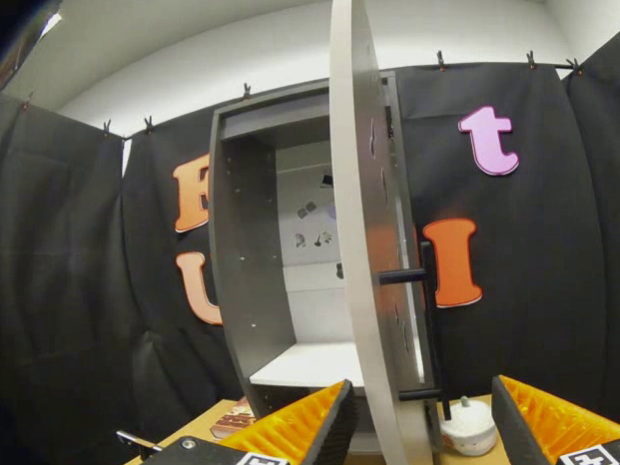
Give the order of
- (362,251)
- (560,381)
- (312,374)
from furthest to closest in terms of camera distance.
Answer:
1. (560,381)
2. (312,374)
3. (362,251)

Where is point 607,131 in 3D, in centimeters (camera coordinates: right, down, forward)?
(100.3, -43.9, 69.8)

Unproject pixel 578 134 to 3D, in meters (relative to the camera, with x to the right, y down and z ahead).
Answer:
(0.954, -0.443, 0.813)

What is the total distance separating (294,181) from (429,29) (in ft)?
4.536

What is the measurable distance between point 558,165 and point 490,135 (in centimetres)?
28.3

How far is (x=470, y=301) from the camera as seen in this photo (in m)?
0.929

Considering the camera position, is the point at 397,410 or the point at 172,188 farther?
the point at 172,188

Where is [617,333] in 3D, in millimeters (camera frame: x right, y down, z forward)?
(1037, 428, 668)

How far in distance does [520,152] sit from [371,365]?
3.554 ft

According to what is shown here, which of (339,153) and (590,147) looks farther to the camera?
(590,147)

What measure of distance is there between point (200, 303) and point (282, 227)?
64.2 cm

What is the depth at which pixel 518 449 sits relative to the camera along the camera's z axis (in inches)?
2.79

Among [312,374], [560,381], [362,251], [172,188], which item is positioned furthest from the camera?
[172,188]

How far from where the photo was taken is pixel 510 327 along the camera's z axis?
2.861 ft

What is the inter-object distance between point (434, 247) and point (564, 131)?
72.2 cm

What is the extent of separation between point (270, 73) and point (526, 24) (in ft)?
5.078

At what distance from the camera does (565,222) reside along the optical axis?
32.33 inches

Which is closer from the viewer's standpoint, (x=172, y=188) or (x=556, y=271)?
(x=556, y=271)

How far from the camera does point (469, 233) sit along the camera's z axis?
947 millimetres

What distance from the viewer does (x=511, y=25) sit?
121.4cm

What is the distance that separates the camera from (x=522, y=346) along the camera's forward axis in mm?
848

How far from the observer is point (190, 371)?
130.5 cm

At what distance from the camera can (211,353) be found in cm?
126.7
